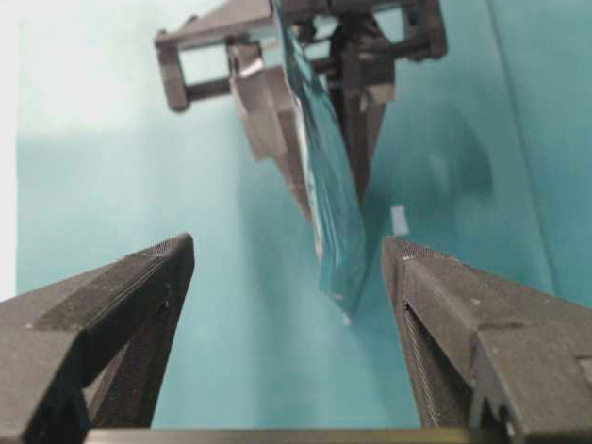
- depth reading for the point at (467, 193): 38.8 cm
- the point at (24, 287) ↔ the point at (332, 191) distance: 25.3 cm
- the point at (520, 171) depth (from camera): 39.0 cm
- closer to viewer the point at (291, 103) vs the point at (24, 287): the point at (291, 103)
